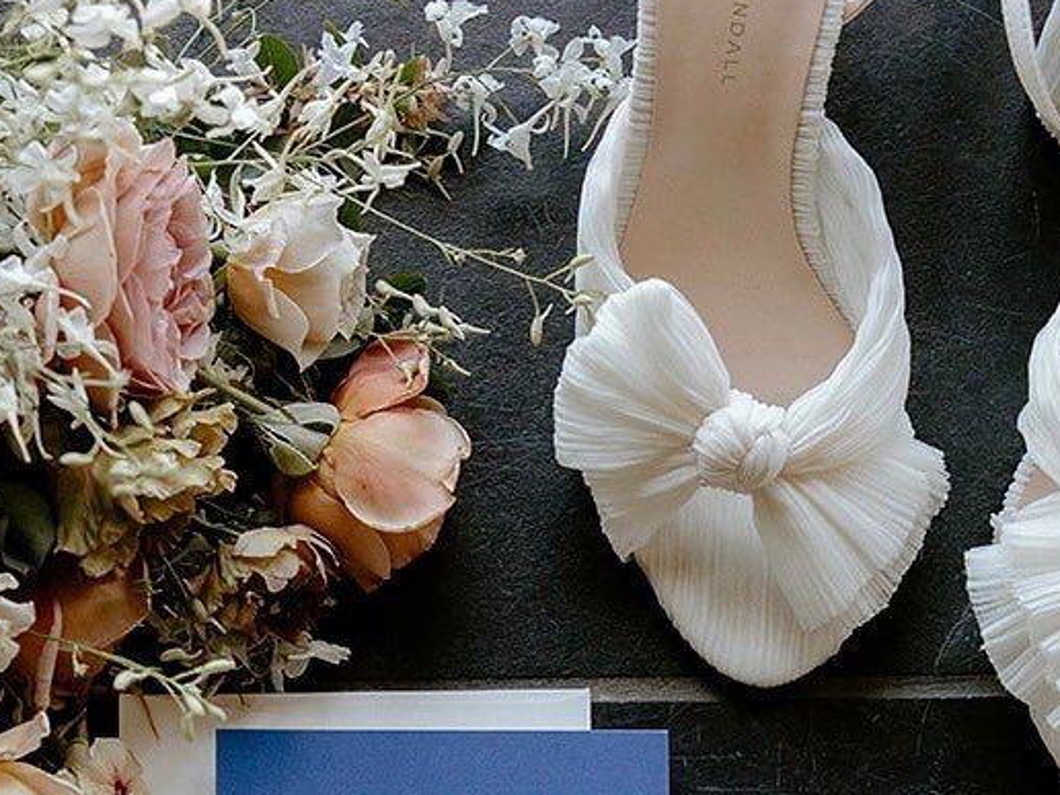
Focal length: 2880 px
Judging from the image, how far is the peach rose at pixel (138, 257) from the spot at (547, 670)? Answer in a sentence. The Euclidean distance from the peach rose at pixel (138, 257) to the spot at (547, 670) measures 19.4 centimetres.
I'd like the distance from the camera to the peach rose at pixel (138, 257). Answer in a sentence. The peach rose at pixel (138, 257) appears at a camera distance of 74.3 centimetres.
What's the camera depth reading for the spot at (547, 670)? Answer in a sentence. The image puts the spot at (547, 670) at a depth of 85.6 centimetres.
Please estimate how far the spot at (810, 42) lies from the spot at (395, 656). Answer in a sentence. Measured in 3D, the distance from the spot at (810, 42) to the spot at (395, 656) is 21.8 centimetres.
